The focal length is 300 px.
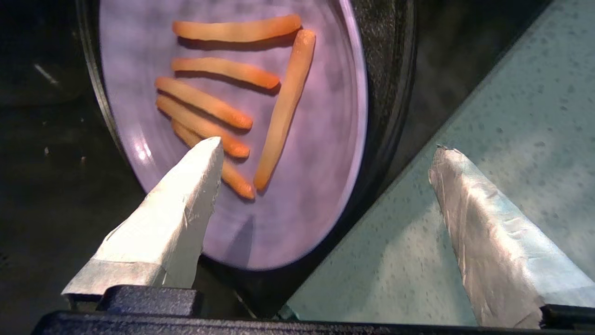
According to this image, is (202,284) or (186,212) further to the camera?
(202,284)

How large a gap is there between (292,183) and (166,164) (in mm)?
114

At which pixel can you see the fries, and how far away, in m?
[283,107], 0.151 m

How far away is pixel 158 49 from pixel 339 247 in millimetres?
202

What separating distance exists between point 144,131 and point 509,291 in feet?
0.76

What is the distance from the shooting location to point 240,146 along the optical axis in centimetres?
17.9

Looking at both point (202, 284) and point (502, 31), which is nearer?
point (502, 31)

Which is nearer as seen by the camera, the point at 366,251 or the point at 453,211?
the point at 453,211

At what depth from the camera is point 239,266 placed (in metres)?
0.18

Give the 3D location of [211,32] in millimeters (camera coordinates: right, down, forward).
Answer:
(-48, -76, 166)

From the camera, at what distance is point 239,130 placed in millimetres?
179

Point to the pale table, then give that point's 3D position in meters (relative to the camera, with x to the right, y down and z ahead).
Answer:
(465, 116), at (0.096, -0.030, 0.170)

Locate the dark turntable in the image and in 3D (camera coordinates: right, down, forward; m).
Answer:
[386, 83], at (0.038, -0.036, 0.129)

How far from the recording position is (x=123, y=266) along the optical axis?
7.0 centimetres

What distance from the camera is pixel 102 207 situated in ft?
0.86

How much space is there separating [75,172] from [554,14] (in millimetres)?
359

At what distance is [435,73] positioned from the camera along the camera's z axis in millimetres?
121

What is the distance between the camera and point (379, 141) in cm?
13.7

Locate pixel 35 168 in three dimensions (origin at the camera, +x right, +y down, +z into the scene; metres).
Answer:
(-0.231, 0.000, 0.260)

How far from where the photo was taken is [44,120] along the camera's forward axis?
0.947ft
